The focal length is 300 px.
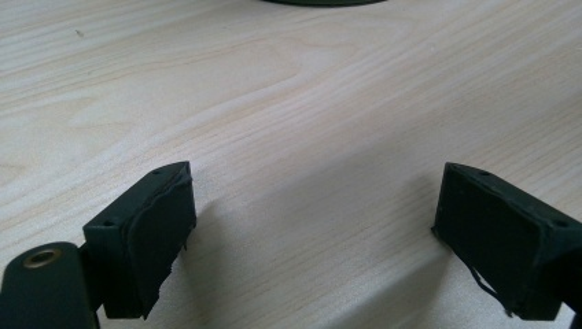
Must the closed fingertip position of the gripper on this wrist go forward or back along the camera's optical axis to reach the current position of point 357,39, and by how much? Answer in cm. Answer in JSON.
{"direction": "forward", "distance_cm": 3.3}

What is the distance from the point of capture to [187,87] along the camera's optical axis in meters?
0.133

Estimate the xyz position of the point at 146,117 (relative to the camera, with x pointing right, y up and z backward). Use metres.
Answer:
(-0.061, 0.020, -0.125)

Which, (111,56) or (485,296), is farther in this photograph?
(111,56)

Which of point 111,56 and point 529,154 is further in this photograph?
point 111,56

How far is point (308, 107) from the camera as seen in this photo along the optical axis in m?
0.127

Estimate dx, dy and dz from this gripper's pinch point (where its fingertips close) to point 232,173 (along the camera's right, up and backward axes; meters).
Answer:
(-0.032, 0.004, 0.000)

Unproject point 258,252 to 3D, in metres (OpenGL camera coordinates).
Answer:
(-0.011, -0.030, -0.100)

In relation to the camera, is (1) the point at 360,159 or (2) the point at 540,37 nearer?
(1) the point at 360,159

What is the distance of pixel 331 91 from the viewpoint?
0.131 metres

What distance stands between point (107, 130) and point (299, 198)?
0.276 ft

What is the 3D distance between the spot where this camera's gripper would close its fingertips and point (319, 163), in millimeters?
8

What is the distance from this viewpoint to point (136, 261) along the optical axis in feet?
0.203

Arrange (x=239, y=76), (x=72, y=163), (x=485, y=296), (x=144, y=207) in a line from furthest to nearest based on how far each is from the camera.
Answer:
1. (x=239, y=76)
2. (x=72, y=163)
3. (x=485, y=296)
4. (x=144, y=207)

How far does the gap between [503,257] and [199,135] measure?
0.106m

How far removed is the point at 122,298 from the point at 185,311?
0.036 m

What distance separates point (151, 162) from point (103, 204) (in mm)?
22

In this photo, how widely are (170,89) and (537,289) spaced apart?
0.458 feet

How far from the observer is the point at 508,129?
0.402 ft

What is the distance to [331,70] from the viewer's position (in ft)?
0.450

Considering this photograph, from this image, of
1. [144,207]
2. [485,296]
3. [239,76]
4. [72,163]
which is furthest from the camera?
[239,76]

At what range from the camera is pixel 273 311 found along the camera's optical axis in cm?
9.2

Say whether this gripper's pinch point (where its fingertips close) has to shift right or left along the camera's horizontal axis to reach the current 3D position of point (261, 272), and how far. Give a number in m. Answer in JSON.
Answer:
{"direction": "left", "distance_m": 0.019}

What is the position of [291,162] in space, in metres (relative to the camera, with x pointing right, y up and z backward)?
(0.000, 0.001, -0.115)

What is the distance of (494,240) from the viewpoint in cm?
7.0

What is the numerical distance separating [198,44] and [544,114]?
0.159 metres

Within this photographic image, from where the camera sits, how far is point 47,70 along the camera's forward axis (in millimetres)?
137
